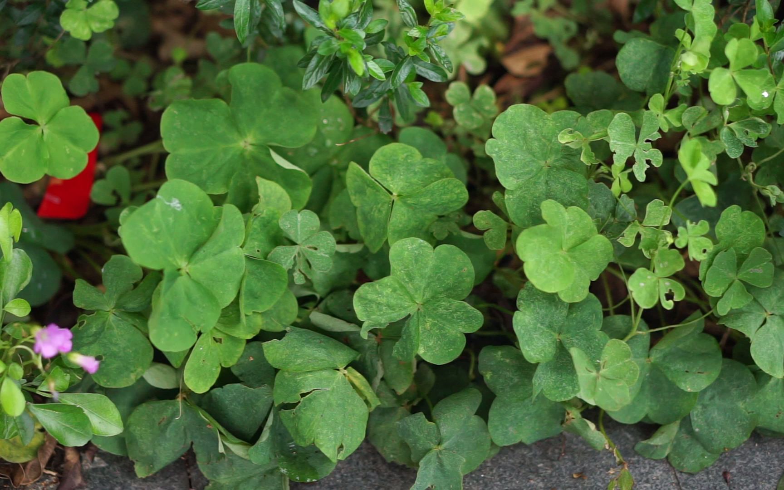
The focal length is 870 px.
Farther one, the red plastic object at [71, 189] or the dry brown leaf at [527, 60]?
dry brown leaf
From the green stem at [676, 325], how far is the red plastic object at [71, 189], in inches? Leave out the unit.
10.4
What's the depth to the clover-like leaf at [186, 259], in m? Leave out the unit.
0.298
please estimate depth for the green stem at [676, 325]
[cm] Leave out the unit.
31.9
